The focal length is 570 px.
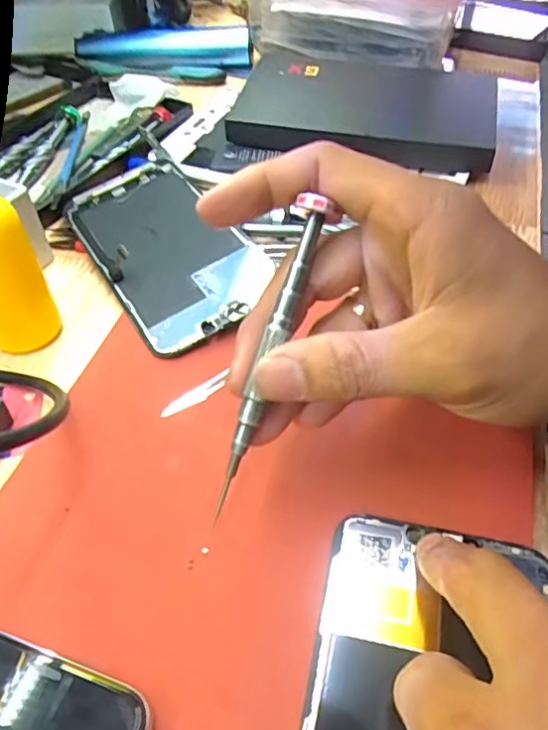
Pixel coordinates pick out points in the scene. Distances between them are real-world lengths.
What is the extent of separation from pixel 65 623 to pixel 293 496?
0.09 metres

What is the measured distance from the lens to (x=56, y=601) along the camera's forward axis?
18.9 centimetres

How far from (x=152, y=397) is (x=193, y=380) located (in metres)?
0.02

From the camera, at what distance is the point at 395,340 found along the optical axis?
176mm

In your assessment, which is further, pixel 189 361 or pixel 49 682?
pixel 189 361

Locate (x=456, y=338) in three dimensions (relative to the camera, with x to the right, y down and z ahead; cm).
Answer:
(5.4, -0.8, 16.8)

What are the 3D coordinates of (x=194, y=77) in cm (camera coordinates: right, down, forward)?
(-6.5, -23.3, 45.7)

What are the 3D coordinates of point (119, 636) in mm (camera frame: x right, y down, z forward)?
(-49, 87, 180)

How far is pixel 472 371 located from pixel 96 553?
0.14 metres

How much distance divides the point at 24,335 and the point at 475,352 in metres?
0.20

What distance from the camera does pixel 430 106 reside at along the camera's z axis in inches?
16.21

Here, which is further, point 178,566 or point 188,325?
point 188,325

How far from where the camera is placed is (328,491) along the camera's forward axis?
216 millimetres

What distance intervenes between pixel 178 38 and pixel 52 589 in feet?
1.41

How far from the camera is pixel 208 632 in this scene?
182mm

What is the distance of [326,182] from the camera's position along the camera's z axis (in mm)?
185

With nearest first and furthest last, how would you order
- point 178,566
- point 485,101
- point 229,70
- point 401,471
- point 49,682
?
point 49,682 < point 178,566 < point 401,471 < point 485,101 < point 229,70

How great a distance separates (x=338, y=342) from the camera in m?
0.18

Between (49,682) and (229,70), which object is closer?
(49,682)

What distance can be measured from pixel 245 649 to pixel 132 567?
48 mm

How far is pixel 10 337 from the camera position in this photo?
0.27 m

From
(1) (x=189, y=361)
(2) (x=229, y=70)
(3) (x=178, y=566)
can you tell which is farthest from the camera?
(2) (x=229, y=70)

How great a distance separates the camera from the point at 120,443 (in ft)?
0.76
